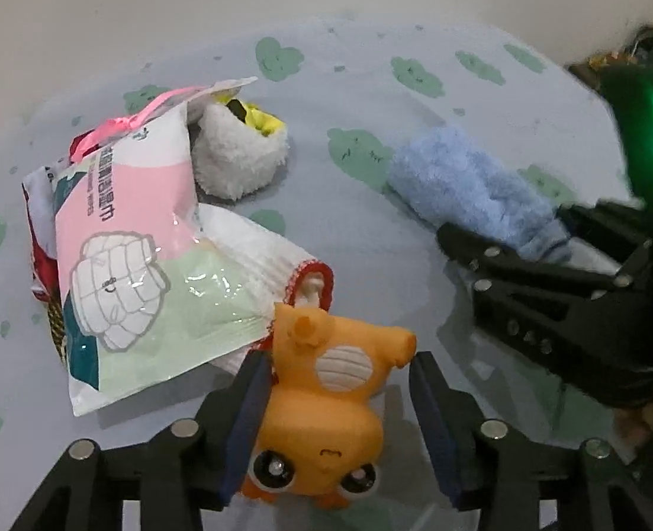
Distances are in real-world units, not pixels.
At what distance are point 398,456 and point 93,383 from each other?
5.20 inches

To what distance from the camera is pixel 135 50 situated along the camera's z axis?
282 mm

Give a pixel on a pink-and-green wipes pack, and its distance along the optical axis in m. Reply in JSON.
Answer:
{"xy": [132, 267], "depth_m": 0.125}

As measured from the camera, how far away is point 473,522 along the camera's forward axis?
0.120m

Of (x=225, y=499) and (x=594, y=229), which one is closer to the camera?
(x=225, y=499)

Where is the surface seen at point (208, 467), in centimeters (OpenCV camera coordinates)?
(-2.6, 4.5, 6.9)

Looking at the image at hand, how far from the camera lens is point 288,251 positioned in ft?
0.481

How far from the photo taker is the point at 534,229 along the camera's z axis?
0.162 metres

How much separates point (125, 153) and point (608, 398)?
212 mm

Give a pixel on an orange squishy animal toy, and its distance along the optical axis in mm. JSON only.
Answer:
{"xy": [328, 415], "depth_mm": 109}

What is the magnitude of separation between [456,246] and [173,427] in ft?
0.492

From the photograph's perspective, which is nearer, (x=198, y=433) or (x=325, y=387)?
(x=198, y=433)

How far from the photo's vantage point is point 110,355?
0.121m

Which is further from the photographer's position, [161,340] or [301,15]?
[301,15]

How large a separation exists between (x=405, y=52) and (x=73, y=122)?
33.0 cm

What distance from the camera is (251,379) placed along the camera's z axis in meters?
0.098

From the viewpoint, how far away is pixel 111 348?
0.121m

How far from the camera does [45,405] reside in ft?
0.461

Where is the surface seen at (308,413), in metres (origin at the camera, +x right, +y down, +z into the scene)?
(-0.006, 0.047, 0.109)
